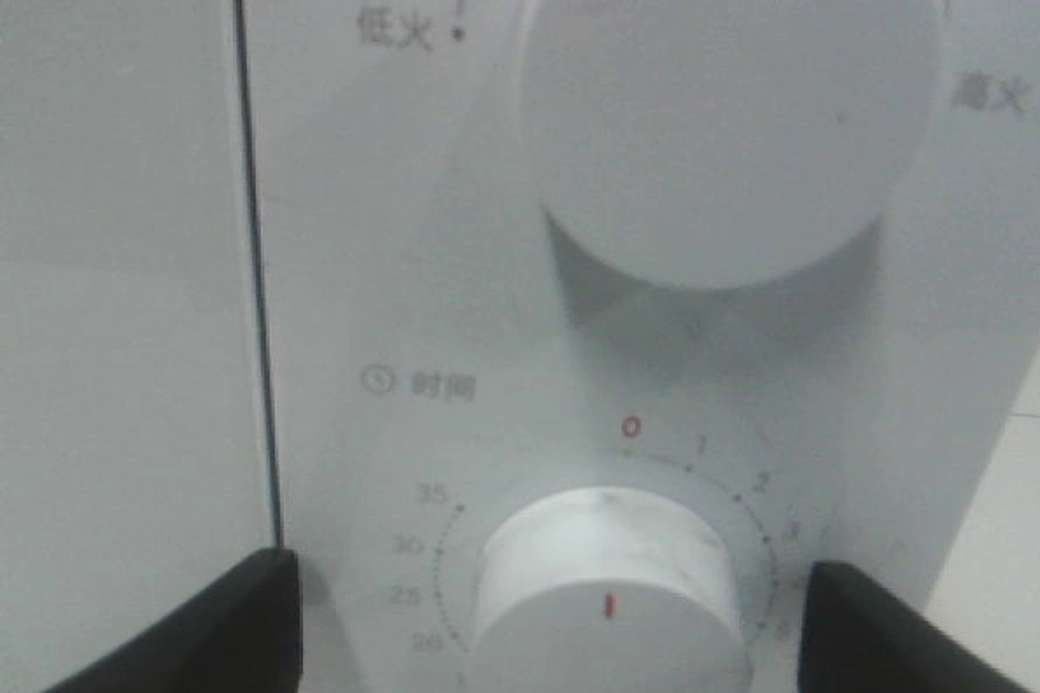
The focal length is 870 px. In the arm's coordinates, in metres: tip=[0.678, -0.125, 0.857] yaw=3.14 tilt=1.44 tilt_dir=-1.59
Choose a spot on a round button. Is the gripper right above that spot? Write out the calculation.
Round button: at (713, 140)
Spot straight below the gripper: (563, 614)
Offset right in the image ≈ 0.004 m
Offset up in the image ≈ -0.013 m (as if seen from straight overhead; perspective puts the point's pixel above the landing spot)
Image right, in the arm's axes = (cos(yaw), sin(yaw)) = (cos(3.14), sin(3.14)) = (-1.000, 0.002)
Image up, in the arm's axes = (-sin(yaw), cos(yaw)) = (-0.002, -1.000)
Move = offset right · image right + offset up · image up = 0.004 · (-1.000, 0.002) + (-0.013) · (-0.002, -1.000) = (-0.004, 0.013) m
Target = tip + move = (0.678, -0.125) + (-0.004, 0.013) = (0.674, -0.112) m
Length of the move = √((-0.004)² + 0.013²) = 0.014 m
Lined up (within 0.02 m)? 0.014 < 0.02, so yes
